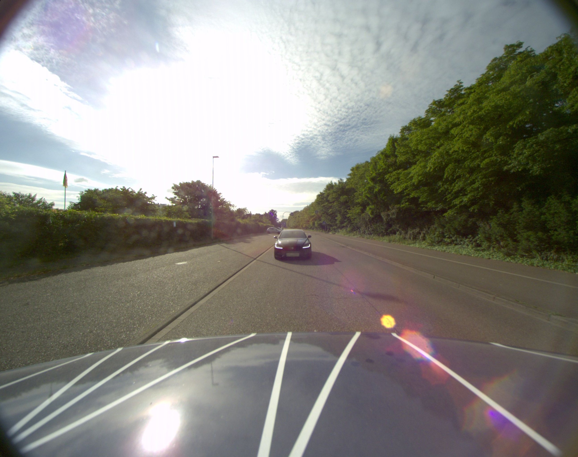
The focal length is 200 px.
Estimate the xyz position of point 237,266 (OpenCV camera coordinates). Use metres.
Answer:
(-2.27, 1.54, 8.79)

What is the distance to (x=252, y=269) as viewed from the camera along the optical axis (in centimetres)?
841

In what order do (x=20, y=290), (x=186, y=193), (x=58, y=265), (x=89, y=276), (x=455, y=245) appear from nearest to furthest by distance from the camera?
(x=20, y=290), (x=89, y=276), (x=58, y=265), (x=455, y=245), (x=186, y=193)

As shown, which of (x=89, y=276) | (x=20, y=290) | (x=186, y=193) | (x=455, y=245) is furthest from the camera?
(x=186, y=193)

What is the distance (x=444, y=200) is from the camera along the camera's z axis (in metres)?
14.1

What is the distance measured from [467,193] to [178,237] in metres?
19.0

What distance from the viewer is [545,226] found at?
7.97m

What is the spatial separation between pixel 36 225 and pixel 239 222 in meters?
25.0

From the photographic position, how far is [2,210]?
6.20 m

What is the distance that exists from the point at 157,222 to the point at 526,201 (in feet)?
63.3

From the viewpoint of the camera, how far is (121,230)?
1060cm

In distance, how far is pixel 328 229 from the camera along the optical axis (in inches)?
2447

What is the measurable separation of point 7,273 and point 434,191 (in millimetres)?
21234

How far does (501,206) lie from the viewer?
36.5 ft

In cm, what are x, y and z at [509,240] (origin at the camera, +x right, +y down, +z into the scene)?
(963, 44, 890)

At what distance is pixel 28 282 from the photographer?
220 inches

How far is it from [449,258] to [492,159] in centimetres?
471

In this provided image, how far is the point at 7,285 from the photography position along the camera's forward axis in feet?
17.1

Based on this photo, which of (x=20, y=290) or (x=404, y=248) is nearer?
(x=20, y=290)

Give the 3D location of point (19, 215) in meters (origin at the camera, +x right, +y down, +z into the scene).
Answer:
(-9.09, -0.52, 6.83)

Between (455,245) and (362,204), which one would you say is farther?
(362,204)

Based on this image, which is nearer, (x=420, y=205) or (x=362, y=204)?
(x=420, y=205)

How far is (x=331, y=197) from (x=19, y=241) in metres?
41.4
